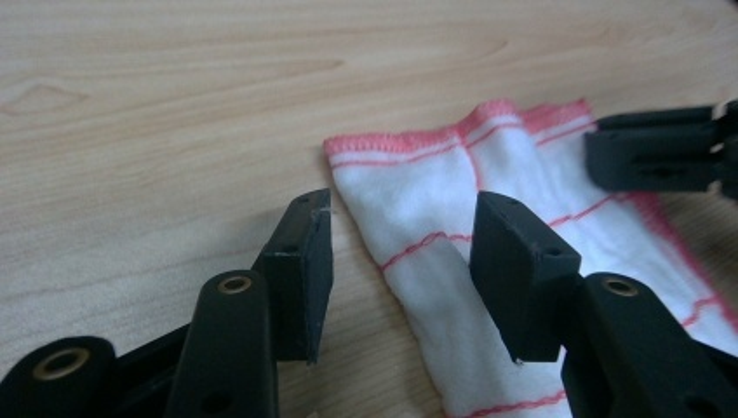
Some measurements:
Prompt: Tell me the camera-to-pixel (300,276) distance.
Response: 0.070m

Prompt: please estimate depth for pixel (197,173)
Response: 0.118m

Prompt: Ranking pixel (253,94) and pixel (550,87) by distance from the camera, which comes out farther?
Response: pixel (550,87)

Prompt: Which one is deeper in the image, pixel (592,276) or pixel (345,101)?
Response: pixel (345,101)

